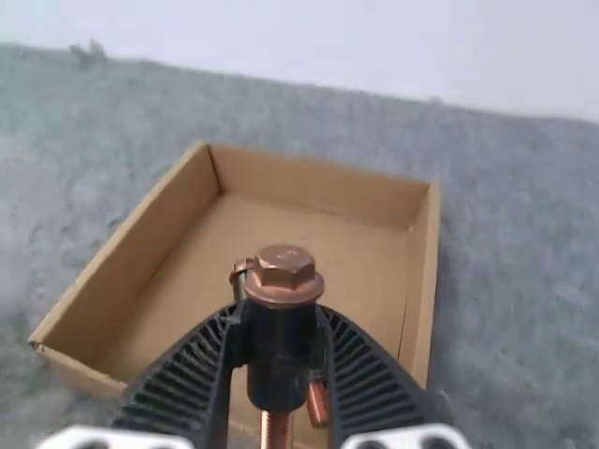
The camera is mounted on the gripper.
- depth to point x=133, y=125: 0.373 m
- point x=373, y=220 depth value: 0.284 m
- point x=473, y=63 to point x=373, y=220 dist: 0.205 m
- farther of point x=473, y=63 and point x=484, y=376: Point x=473, y=63
